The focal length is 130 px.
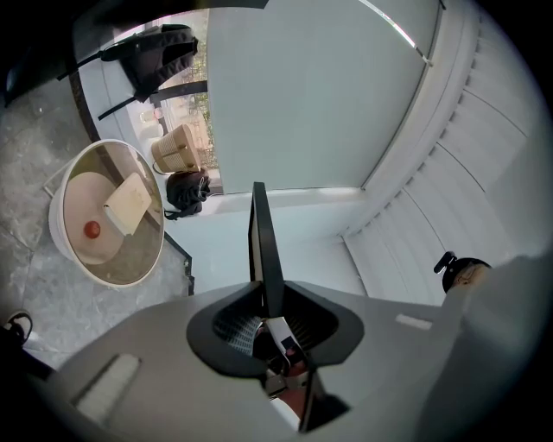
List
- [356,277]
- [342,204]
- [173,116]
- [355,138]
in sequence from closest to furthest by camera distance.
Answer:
[173,116] → [355,138] → [342,204] → [356,277]

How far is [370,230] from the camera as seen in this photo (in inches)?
75.78

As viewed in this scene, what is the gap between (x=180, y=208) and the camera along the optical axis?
0.858 metres

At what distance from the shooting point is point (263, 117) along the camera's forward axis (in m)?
0.712

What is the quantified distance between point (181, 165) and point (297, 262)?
6.225 ft

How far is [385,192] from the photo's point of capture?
1.350 metres

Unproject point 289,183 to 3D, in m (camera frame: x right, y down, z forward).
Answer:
(0.136, -0.365, 1.278)

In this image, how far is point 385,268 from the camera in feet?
5.302

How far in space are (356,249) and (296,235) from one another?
4.327 feet

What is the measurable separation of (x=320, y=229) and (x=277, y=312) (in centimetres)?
188.8

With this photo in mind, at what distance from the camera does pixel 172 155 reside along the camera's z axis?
61.0cm

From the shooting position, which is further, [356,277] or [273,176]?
[356,277]

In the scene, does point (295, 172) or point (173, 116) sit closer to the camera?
point (173, 116)

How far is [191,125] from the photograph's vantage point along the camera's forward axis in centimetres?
82.2

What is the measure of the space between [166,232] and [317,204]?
62.80 inches

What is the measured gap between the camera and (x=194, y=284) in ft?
5.164

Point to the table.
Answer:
(130, 264)

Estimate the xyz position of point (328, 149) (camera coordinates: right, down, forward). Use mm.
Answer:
(462, -619, 1026)
